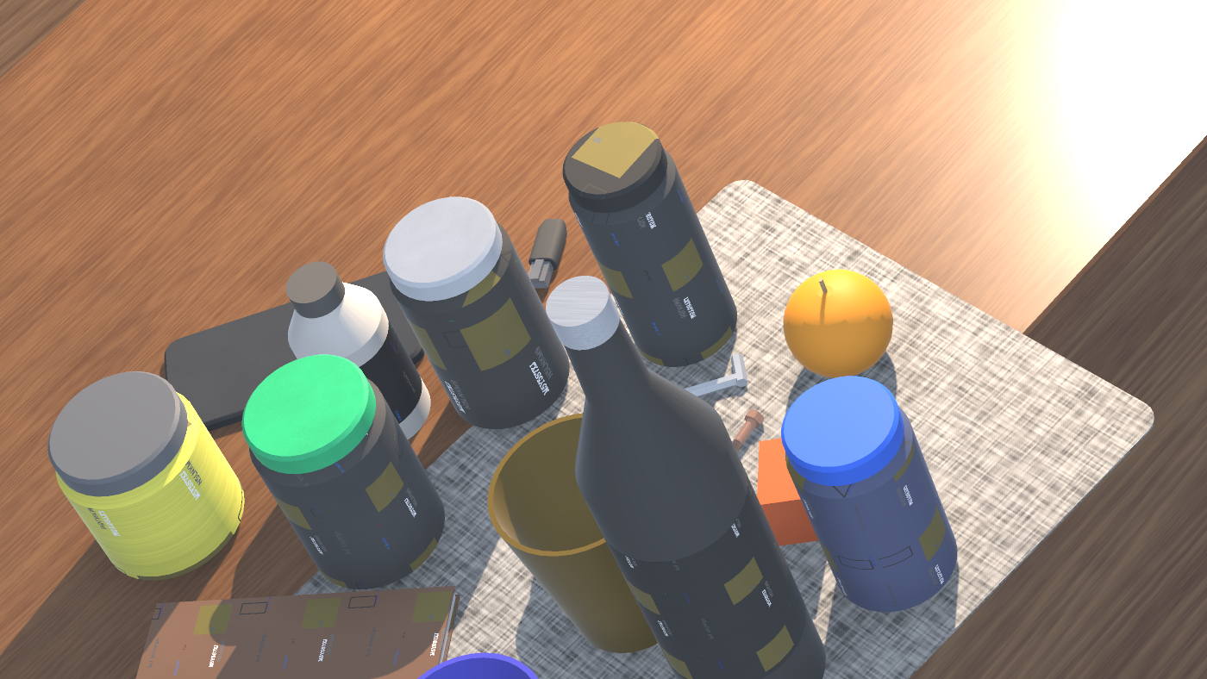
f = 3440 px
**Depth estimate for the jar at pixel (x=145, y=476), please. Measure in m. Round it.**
The camera is 1.9 m from the jar at pixel (x=145, y=476).

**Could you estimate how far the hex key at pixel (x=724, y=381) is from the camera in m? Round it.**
1.9 m or so.

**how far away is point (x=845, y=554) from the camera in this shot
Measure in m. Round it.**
It's 1.7 m away.

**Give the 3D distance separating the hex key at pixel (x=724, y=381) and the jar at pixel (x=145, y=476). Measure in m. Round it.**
Just about 0.3 m.

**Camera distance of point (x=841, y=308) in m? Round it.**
Estimated at 1.8 m.

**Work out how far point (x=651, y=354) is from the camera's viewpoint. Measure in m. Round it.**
About 1.9 m.

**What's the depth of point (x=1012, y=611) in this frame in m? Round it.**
Approximately 2.7 m.

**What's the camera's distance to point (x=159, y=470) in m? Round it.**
It's roughly 1.9 m from the lens.

